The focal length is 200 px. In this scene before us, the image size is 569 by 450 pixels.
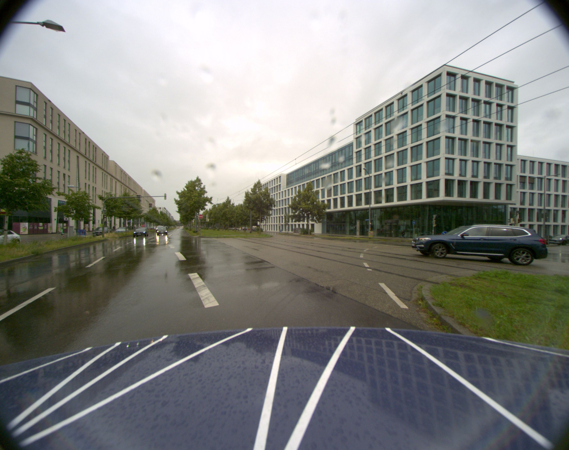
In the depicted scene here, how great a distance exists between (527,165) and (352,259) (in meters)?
60.5

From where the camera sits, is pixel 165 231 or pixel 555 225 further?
pixel 555 225

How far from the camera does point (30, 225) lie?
109 feet

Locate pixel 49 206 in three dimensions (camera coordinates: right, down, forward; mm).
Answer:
(-15799, -1407, 13382)

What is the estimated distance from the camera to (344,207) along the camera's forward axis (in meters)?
51.3

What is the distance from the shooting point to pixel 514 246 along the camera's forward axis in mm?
8405

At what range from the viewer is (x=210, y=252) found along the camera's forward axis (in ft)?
39.6

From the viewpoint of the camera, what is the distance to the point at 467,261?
10242mm

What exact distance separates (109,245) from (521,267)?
135 feet

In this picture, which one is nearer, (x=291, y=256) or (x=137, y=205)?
(x=291, y=256)

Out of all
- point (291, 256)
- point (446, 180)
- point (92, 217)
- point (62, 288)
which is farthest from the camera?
point (446, 180)

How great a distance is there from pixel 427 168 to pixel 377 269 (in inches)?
1406

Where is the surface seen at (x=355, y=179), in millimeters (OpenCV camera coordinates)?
(16756, -11448, 48189)

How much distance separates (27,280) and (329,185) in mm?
56008

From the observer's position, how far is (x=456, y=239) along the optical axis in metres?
9.28

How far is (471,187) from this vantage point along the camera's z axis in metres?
33.0

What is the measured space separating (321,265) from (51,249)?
17504mm

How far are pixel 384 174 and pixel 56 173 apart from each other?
65678mm

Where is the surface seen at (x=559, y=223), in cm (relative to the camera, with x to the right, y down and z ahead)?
(6217, -92, 4530)

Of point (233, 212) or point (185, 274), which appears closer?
point (185, 274)

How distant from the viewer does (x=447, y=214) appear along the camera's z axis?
125ft

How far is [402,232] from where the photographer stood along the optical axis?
128ft

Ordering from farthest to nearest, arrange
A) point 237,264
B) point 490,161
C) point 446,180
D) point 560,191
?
point 560,191 → point 490,161 → point 446,180 → point 237,264
